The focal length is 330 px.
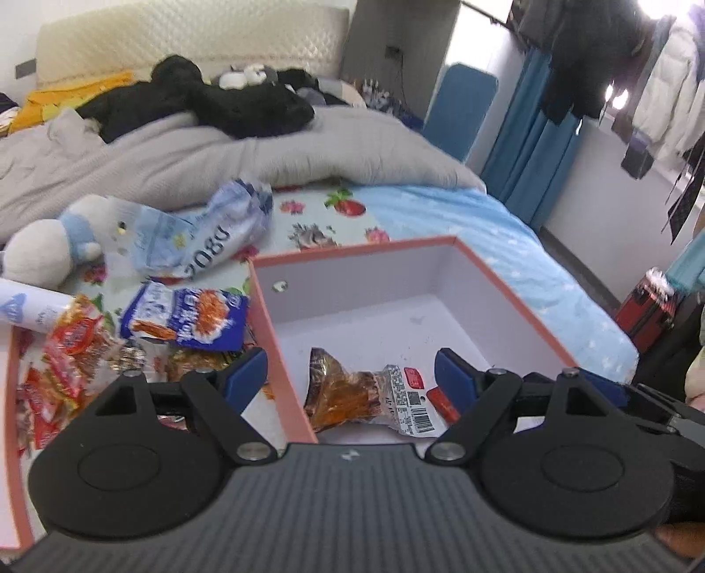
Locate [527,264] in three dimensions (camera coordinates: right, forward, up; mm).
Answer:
(406, 686, 27)

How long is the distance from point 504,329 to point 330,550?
1.409 ft

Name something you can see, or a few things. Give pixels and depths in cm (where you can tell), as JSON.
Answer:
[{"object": "clear brown snack packet", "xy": [353, 392]}, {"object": "pink-rimmed box", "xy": [502, 289], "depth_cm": 40.2}, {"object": "flat pink lid", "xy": [9, 397]}, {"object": "grey duvet", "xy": [220, 163], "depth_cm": 59.4}, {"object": "soft toy", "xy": [49, 251]}, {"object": "crumpled pale blue bag", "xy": [207, 234], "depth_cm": 44.5}]

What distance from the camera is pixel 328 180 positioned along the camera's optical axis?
0.773 meters

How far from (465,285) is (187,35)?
178.4 cm

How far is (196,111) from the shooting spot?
0.705 m

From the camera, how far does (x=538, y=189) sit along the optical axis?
6.383ft

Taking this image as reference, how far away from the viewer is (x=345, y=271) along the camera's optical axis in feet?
1.388

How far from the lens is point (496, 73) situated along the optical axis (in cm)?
169.4

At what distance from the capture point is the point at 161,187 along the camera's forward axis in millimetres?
519

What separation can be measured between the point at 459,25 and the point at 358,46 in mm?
638

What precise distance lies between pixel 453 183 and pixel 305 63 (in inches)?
52.84

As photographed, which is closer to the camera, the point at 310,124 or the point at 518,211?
the point at 310,124

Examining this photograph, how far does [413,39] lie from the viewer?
5.308 ft

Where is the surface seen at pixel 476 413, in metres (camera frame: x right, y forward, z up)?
(0.031, 0.073, -0.034)

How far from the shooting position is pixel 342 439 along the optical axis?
1.066 feet

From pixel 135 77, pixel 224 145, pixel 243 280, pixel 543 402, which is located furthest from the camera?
pixel 135 77

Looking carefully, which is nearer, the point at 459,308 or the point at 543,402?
the point at 543,402
